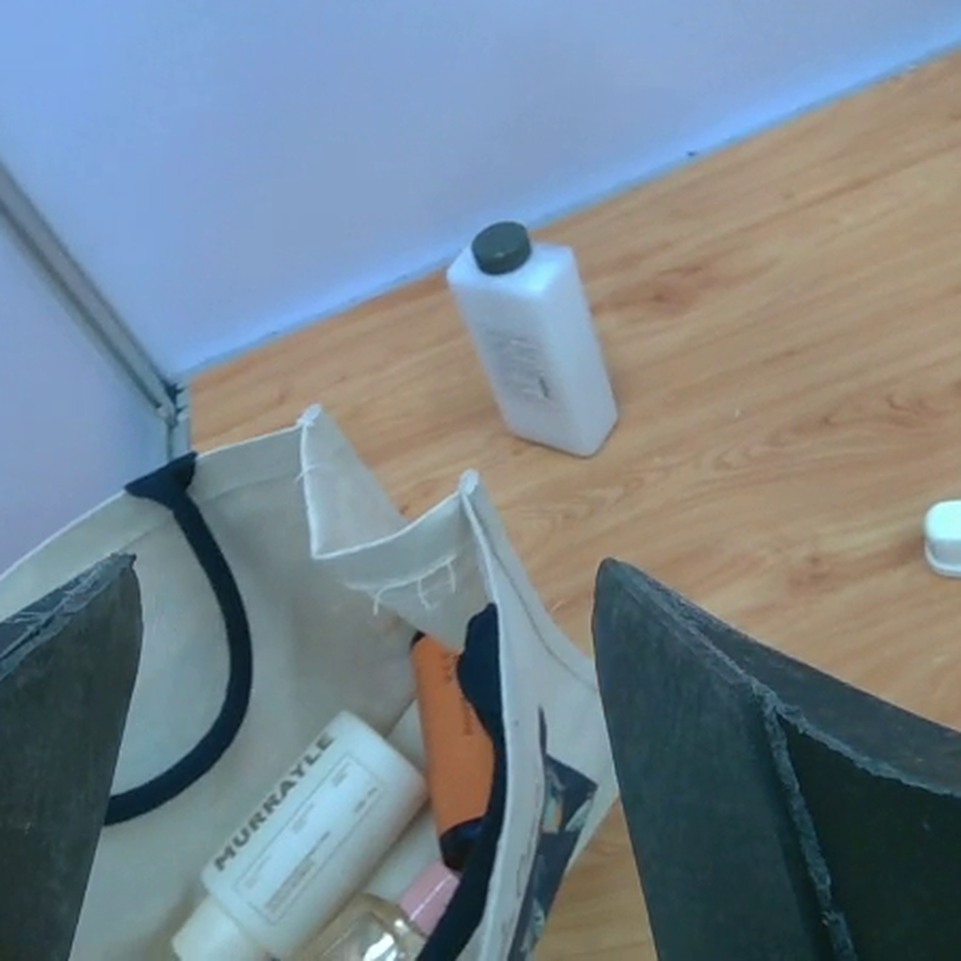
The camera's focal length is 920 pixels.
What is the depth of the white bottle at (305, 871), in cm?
48.9
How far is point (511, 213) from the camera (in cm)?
86.8
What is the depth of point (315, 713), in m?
0.53
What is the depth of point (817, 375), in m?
0.63
